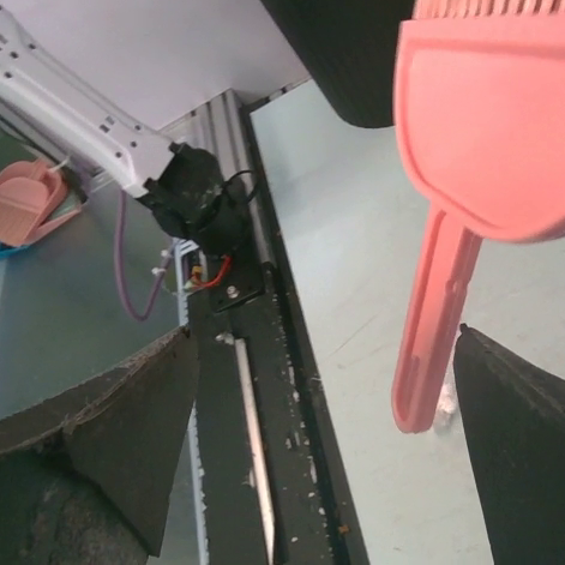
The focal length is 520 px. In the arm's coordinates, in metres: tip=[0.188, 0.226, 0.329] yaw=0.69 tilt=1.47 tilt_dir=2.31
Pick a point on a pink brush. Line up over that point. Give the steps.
Pink brush: at (547, 82)
Going straight down, the gripper lands at: (493, 503)
Offset right in the image ≈ 0.069 m
Offset up in the image ≈ 0.021 m
Image right, in the arm's axes = (cos(yaw), sin(yaw)) = (cos(0.69), sin(0.69)) = (0.771, 0.637)
Image up, in the arm's axes = (-sin(yaw), cos(yaw)) = (-0.637, 0.771)
Move = offset right × image right + offset up × image up = 0.069 × (0.771, 0.637) + 0.021 × (-0.637, 0.771) = (0.040, 0.060) m
New position = tip + move = (0.188, 0.226) + (0.040, 0.060) = (0.228, 0.286) m
Distance to move = √(0.040² + 0.060²) = 0.072 m
Lined up before the move (within 0.02 m)? 0.072 ≥ 0.02, so no
